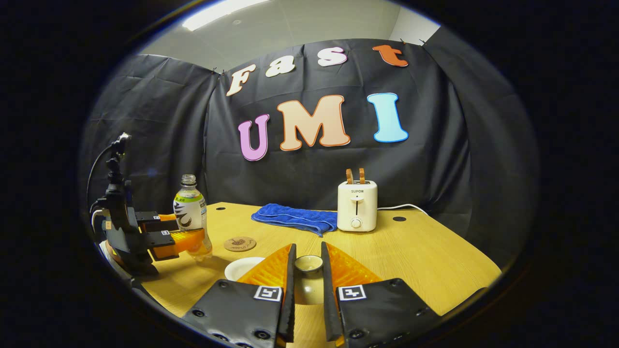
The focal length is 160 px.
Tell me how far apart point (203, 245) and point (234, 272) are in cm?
7.9

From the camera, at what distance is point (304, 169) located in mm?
852

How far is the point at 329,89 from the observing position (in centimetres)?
78.6

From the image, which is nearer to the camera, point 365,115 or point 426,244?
point 426,244

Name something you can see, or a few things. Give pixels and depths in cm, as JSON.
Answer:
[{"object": "lid", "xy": [308, 264], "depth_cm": 11.3}]

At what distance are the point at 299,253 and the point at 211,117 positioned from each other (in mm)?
1419

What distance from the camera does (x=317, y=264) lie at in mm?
111

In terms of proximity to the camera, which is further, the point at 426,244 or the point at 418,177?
the point at 418,177

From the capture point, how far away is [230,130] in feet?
3.434

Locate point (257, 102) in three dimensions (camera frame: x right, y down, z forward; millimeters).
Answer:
(-394, -627, 959)

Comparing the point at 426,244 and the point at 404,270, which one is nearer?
the point at 404,270

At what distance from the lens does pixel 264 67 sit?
989 mm

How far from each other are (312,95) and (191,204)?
0.906m

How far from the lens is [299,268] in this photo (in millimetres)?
107

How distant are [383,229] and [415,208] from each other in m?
0.299

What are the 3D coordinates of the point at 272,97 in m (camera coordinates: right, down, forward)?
(-0.265, -0.632, 0.908)

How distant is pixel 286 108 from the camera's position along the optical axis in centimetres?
85.7

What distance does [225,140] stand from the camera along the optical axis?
104.8cm
